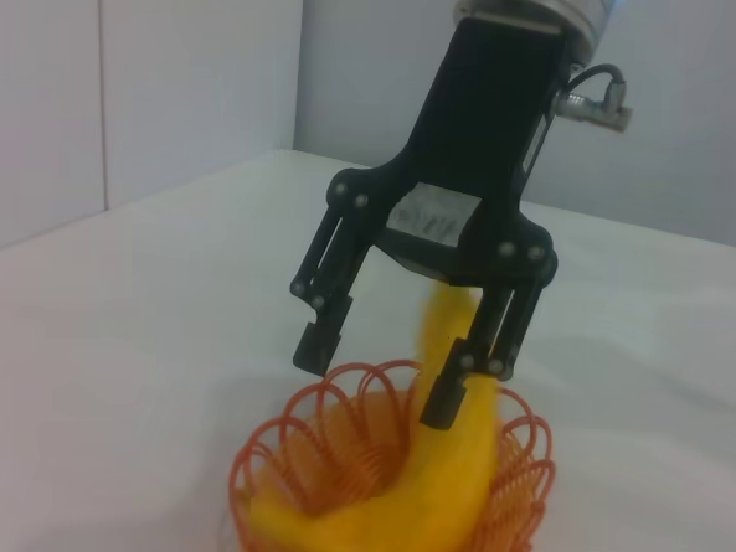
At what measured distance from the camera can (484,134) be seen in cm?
30.8

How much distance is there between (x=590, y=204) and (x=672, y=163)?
110mm

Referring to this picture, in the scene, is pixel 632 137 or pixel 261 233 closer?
pixel 261 233

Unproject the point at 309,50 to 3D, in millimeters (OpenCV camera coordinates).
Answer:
(-81, -314, 1056)

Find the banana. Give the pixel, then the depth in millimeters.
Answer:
(438, 478), 322 millimeters

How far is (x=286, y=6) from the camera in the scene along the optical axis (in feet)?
3.266

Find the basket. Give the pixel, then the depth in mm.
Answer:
(519, 478), 369 mm

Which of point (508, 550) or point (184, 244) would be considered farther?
point (184, 244)

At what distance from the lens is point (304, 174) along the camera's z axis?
97.0cm

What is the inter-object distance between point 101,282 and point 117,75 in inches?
9.11

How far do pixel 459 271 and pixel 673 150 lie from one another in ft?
2.424

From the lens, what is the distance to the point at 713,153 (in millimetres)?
926

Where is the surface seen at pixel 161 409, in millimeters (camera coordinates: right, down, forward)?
(-125, 81, 458)

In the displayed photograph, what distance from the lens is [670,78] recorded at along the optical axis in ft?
2.993

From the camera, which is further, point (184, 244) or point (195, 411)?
point (184, 244)

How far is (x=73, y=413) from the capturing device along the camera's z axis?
0.444m

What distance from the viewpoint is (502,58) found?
1.020ft

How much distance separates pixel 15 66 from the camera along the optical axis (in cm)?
61.4

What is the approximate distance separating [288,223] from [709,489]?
1.571 feet
